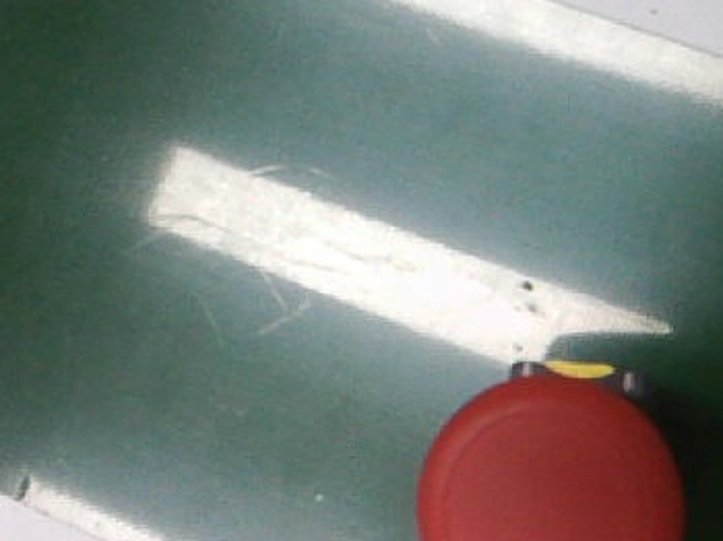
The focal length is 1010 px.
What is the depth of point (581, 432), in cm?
15.2
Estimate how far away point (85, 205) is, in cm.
23.7
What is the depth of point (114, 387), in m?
0.234
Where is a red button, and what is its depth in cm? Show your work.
Location: (550, 511)
Edge pixels: (418, 512), (682, 512)
Size in the image = 682 - 418 = 264 px
Real size ≈ 4.0 cm
Depth = focal length × real size / size in the image = 1010 × 4.0 / 264 = 15.3 cm
